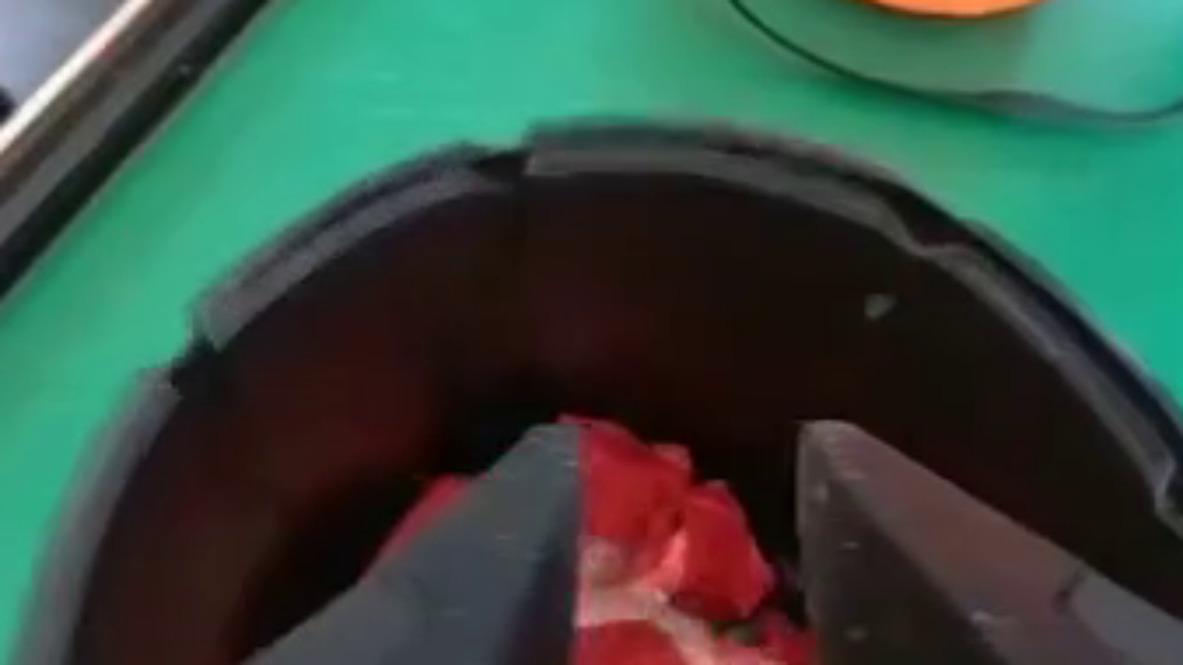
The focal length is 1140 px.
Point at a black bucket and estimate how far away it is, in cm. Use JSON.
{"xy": [680, 281], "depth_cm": 21.9}
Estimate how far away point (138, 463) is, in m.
0.16
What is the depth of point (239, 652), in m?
0.21
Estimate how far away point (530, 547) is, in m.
0.08
